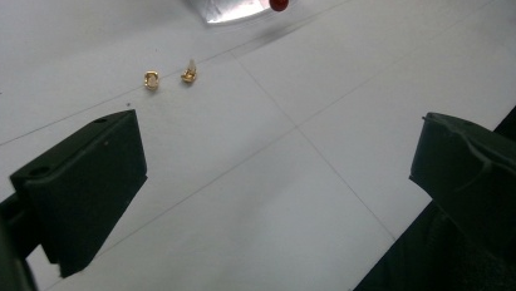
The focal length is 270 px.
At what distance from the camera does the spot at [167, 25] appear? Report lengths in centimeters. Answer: 23.9 cm
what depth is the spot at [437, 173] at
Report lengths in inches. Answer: 3.0 in
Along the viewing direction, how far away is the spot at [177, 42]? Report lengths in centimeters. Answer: 23.2 cm
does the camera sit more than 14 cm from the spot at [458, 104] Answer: yes
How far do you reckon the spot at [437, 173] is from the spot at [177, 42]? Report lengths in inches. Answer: 8.6 in
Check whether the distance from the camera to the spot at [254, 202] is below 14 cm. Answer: no
